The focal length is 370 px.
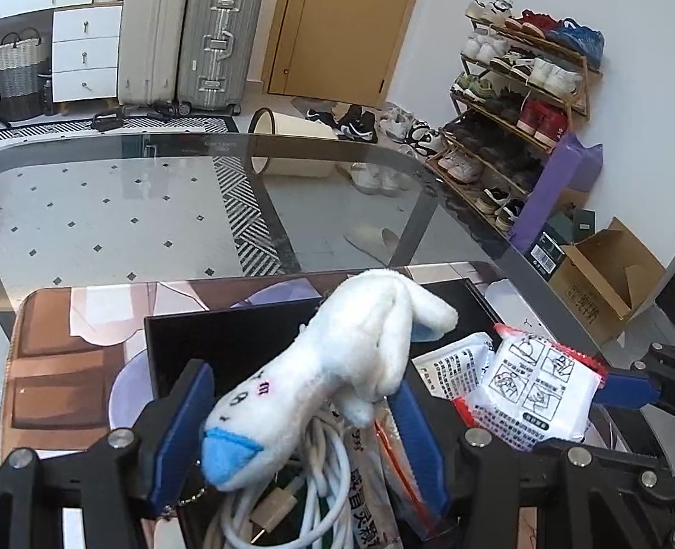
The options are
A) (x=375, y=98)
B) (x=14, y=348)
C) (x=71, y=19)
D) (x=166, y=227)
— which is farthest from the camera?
(x=375, y=98)

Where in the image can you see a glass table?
[96,209]

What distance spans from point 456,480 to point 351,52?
257.0 cm

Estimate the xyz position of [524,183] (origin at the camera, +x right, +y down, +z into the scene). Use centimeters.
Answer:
(80.9, -38.2, 138.9)

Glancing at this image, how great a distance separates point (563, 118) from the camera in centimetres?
116.9

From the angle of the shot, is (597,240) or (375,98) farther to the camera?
(375,98)

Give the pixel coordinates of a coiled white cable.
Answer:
[280, 548]

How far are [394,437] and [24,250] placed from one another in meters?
0.300

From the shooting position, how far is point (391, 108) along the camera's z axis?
2360 mm

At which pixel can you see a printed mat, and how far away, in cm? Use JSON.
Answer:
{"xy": [54, 382], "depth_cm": 15.3}

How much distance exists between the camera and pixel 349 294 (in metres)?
0.117

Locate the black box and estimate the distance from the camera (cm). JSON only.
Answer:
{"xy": [245, 334], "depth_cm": 15.2}

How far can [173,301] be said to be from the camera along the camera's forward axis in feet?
0.741

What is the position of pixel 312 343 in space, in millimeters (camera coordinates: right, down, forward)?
(-7, 20, 107)

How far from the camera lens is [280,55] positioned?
1.991 metres

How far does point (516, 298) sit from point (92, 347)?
37.4 cm

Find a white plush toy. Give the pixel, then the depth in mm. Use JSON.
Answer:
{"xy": [334, 370], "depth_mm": 101}

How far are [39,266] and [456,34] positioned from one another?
233.7 cm

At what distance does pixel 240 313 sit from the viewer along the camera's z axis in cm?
14.5

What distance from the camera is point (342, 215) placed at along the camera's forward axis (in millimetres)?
398

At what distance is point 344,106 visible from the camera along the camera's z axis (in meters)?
2.273
